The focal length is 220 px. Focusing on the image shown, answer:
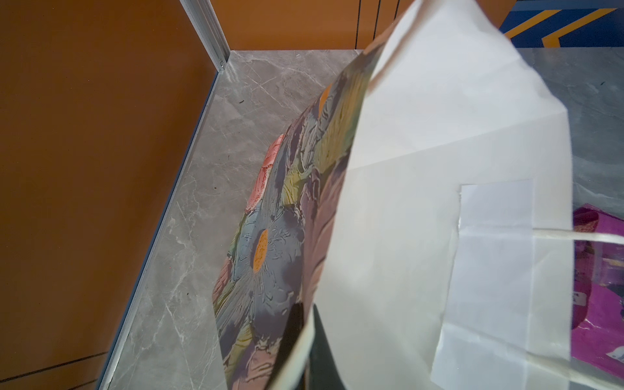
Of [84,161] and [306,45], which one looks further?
[306,45]

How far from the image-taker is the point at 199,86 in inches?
20.11

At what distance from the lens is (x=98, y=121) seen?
0.310 meters

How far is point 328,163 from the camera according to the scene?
91 millimetres

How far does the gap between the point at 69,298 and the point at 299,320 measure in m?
0.385

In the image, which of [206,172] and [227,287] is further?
[206,172]

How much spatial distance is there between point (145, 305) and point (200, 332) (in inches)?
4.10

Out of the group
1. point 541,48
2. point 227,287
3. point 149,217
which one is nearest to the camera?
point 227,287

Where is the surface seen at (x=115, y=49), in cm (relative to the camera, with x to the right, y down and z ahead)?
(-28.4, -19.8, 32.6)

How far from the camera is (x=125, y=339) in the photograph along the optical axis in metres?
0.329

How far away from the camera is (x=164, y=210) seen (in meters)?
0.425

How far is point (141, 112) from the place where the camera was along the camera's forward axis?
374 millimetres

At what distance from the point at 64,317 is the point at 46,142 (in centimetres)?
21.2

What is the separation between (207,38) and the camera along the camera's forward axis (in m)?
0.510

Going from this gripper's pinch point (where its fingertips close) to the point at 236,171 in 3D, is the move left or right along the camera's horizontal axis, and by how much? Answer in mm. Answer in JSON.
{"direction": "left", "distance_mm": 132}

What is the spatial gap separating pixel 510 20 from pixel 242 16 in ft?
1.793

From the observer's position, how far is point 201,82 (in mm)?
516

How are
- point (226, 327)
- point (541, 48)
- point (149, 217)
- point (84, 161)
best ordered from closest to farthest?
point (226, 327) → point (84, 161) → point (149, 217) → point (541, 48)

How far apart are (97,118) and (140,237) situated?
0.187 meters

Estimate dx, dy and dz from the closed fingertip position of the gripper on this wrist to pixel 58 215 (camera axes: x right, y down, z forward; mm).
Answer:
(-311, -22, 178)

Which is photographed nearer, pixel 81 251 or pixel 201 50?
pixel 81 251

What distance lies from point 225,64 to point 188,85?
0.107 metres

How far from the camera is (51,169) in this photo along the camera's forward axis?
26.5 centimetres

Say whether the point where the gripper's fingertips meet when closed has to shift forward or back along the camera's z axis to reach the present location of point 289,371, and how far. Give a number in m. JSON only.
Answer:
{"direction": "back", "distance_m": 0.033}

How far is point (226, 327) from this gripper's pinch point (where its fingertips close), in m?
0.080

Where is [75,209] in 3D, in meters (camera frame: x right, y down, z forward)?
(-0.306, 0.023, 0.290)

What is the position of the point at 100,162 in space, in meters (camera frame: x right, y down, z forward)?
(-0.297, -0.040, 0.315)
